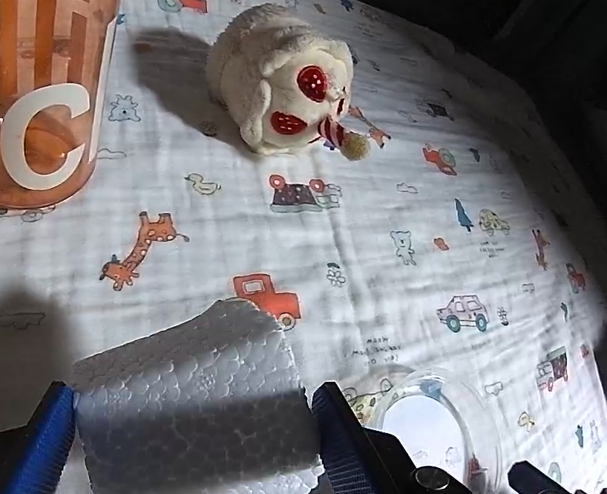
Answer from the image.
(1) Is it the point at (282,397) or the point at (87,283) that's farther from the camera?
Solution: The point at (87,283).
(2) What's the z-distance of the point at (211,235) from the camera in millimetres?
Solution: 237 mm.
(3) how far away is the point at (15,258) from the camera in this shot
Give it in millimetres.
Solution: 178 mm.
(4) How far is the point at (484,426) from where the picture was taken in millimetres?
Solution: 256 mm.
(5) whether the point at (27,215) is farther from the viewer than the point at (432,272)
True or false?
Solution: False.
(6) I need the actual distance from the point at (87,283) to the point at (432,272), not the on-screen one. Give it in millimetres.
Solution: 220 mm.
